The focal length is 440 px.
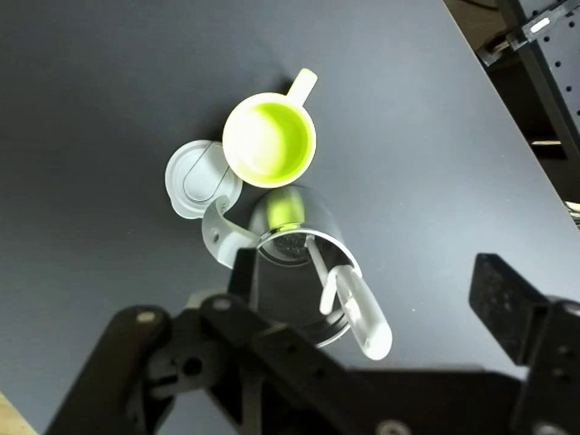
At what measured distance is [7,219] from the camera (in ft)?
1.668

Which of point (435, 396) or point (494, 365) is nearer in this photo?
point (435, 396)

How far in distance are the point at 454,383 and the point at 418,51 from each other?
0.457 meters

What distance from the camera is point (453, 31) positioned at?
1.576 feet

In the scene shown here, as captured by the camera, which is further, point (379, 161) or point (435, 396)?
point (379, 161)

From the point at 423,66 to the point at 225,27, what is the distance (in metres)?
0.219

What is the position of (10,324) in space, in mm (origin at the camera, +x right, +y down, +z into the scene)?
(-338, 129, 532)

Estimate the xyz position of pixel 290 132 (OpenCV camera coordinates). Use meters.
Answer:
(0.000, -0.091, 0.470)

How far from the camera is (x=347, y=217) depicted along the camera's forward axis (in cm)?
51.6

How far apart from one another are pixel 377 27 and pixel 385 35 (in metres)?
0.011

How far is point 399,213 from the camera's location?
1.693ft

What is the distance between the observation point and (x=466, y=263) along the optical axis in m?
0.529

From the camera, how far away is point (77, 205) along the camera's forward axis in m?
0.507

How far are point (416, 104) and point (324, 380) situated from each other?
45.8 centimetres

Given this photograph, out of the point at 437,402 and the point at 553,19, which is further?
the point at 553,19

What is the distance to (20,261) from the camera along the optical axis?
518 millimetres

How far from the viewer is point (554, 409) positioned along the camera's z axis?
0.074 m

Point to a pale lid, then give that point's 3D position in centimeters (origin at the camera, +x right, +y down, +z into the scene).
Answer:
(200, 177), at (-10.0, -4.4, 49.4)
